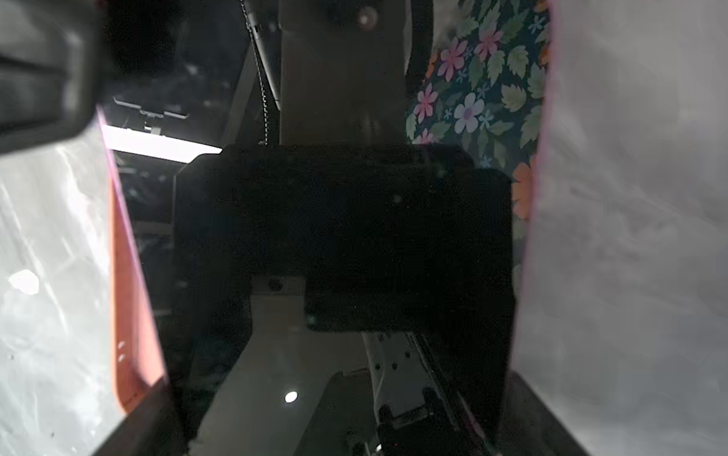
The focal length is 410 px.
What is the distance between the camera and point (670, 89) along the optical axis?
95 millimetres

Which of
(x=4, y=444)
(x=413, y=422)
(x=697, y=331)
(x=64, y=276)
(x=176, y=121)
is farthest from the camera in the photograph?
(x=4, y=444)

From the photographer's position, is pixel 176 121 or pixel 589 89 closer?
pixel 176 121

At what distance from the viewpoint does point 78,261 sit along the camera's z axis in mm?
141

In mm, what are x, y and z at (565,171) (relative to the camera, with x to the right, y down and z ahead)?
(49, -14, 104)

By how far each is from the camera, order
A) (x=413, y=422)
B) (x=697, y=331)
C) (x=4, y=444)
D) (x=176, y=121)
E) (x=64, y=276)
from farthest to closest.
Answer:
(x=4, y=444) → (x=64, y=276) → (x=697, y=331) → (x=413, y=422) → (x=176, y=121)

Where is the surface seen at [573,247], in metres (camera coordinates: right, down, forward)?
(0.052, 0.004, 0.108)

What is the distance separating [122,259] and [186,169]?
0.087 m

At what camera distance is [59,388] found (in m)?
0.158

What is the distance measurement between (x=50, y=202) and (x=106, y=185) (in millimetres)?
26

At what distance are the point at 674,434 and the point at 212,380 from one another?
113 millimetres

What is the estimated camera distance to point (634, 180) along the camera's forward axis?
0.333 feet

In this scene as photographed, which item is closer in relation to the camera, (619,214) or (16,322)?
(619,214)

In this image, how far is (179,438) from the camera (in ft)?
0.276

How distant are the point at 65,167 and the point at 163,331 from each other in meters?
0.093

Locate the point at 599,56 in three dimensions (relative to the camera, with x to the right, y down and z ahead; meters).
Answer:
(0.055, -0.038, 0.095)

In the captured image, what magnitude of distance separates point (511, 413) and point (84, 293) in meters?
0.141

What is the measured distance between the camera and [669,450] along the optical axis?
4.62 inches

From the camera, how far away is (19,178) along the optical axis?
138 mm

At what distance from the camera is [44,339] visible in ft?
0.505

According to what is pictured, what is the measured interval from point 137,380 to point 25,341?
0.177 feet

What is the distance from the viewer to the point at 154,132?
0.062 meters

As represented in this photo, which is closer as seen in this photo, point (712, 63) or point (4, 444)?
point (712, 63)
